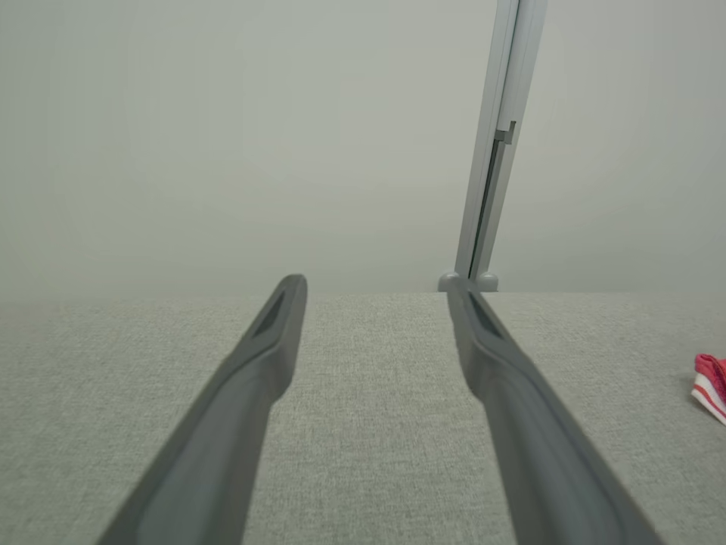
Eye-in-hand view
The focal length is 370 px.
Could you check which is nearer to the camera, the spot at pixel <100, 389> or the spot at pixel <542, 284>?
a. the spot at pixel <100, 389>
b. the spot at pixel <542, 284>
-> a.
Estimate the camera's range to the spot at pixel <538, 70>.
a. 517 mm
b. 838 mm
c. 2203 mm
d. 1359 mm
-> a.
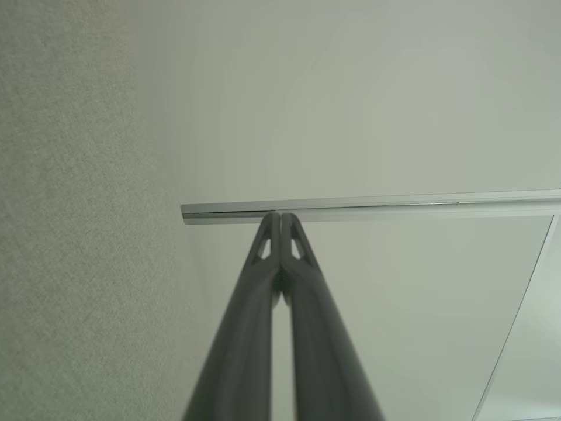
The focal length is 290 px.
Could you check which is nearer to the camera, the spot at pixel <78, 133> or the spot at pixel <398, 294>?
a. the spot at pixel <78, 133>
b. the spot at pixel <398, 294>
-> a.
Estimate the camera's range to the spot at pixel <122, 380>.
a. 538 mm
b. 122 mm
c. 256 mm
-> c.
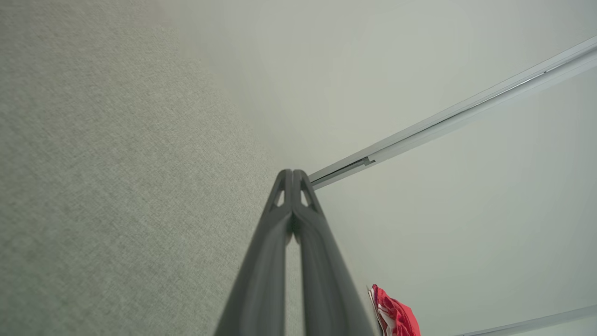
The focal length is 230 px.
Could you check which is nearer to the camera, the spot at pixel <356, 207> or the spot at pixel <430, 163>?
a. the spot at pixel <356, 207>
b. the spot at pixel <430, 163>
-> b.
Estimate the camera's range to the spot at pixel <272, 133>.
a. 1136 mm
b. 1725 mm
c. 748 mm
d. 493 mm
-> c.
